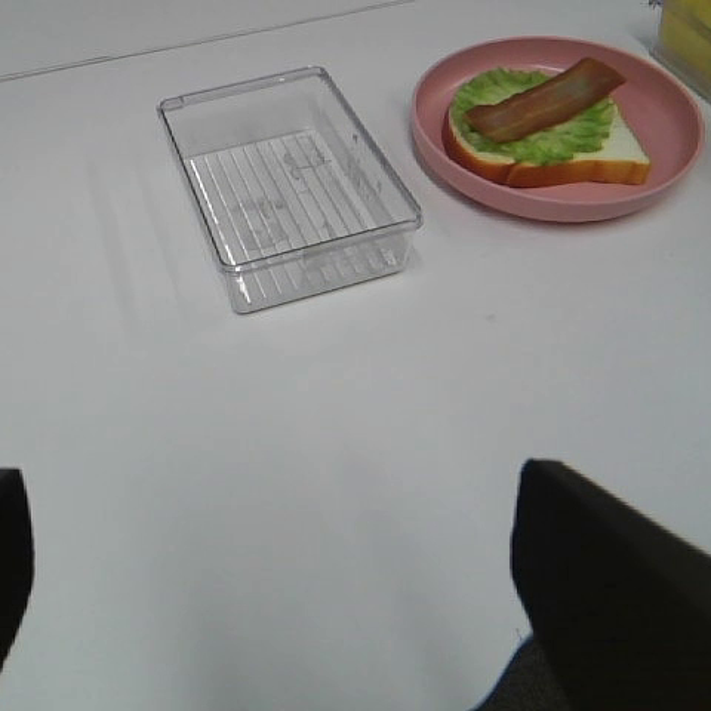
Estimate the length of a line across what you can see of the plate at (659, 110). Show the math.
Actual size ≈ 20.4 cm
Edge pixels: (412, 129), (702, 129)
Apparent size = 702 - 412 = 290 px
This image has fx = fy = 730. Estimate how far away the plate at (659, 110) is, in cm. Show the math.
Distance = focal length * actual size / apparent size = 730 * 20.4 / 290 = 51.4 cm
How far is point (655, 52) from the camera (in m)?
0.65
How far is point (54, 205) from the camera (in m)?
0.55
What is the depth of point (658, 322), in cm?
45.7
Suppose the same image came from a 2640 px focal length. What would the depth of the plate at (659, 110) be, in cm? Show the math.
Distance = focal length * actual size / apparent size = 2640 * 20.4 / 290 = 185.7 cm
